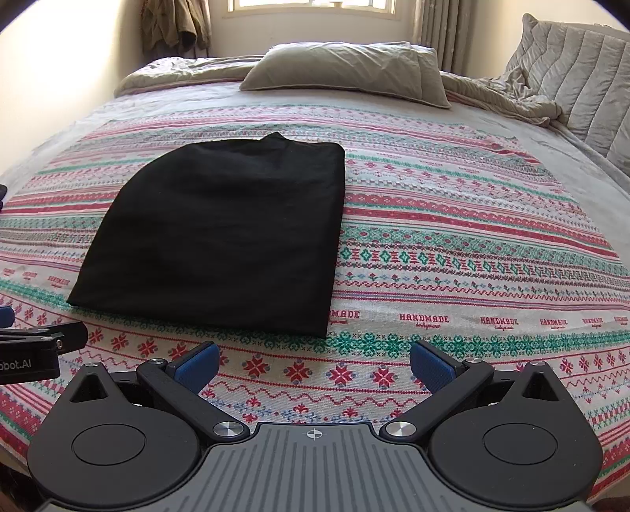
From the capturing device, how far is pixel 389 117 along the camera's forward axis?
58.4cm

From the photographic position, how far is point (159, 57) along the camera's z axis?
1.475 metres

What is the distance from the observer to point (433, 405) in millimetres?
65

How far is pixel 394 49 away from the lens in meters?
0.749

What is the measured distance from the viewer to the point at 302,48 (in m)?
0.753

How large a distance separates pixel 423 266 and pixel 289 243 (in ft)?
0.396

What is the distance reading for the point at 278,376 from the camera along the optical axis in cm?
18.0

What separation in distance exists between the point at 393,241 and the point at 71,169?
603mm

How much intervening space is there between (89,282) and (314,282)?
196 millimetres

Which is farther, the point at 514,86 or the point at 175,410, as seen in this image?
the point at 514,86

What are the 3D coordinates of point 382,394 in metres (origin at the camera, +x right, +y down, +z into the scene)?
(0.042, 0.076, 0.174)

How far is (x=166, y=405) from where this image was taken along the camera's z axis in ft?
0.209

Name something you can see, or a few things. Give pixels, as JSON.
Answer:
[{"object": "quilted cushion", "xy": [579, 78]}]

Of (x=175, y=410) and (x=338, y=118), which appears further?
(x=338, y=118)

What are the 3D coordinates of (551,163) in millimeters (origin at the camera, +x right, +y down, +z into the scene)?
(601, -283, 534)

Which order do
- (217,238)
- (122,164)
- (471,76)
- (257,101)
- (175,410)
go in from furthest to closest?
(471,76), (257,101), (122,164), (217,238), (175,410)

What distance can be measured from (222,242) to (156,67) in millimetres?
1372

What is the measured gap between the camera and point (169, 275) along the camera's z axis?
0.218m
